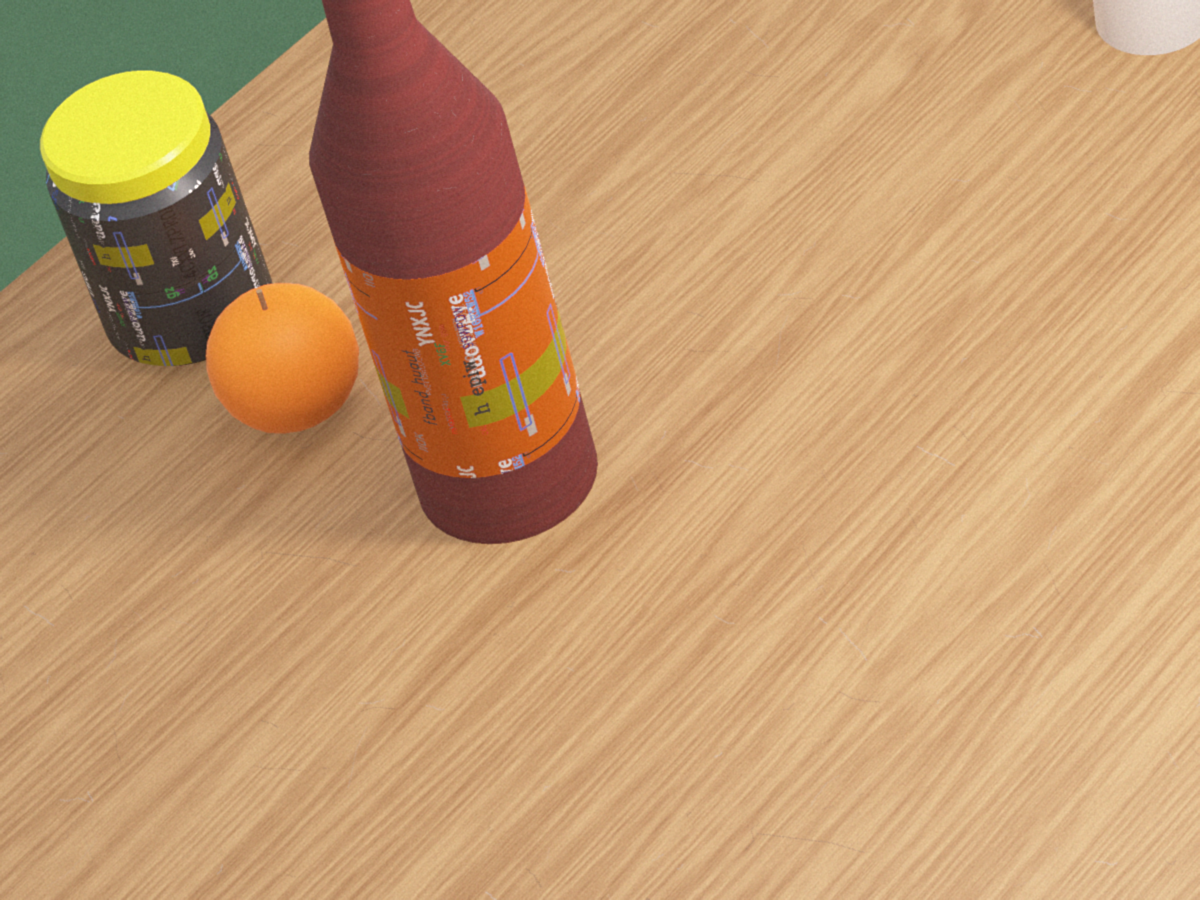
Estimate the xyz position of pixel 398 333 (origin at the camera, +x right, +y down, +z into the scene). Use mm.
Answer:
(-77, -45, 1329)

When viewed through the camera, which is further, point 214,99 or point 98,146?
point 214,99

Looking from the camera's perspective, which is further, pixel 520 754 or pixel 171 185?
pixel 171 185

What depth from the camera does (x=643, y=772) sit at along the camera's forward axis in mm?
1314

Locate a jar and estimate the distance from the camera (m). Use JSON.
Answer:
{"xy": [151, 213], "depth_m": 1.448}

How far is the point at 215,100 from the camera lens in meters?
3.10

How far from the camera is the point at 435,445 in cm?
137.3

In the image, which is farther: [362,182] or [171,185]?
[171,185]

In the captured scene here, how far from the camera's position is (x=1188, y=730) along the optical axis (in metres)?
1.28

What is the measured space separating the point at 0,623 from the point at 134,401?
0.13m

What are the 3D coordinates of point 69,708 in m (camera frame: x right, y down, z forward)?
(-0.212, 0.103, 1.391)

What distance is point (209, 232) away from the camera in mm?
1471

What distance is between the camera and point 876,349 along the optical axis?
144.6 centimetres

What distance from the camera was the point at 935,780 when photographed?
50.60 inches

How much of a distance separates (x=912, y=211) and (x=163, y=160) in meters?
0.32

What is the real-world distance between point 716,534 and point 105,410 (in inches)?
11.44

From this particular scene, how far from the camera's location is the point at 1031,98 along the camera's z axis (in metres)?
1.53

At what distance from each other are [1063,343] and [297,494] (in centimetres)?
32.4
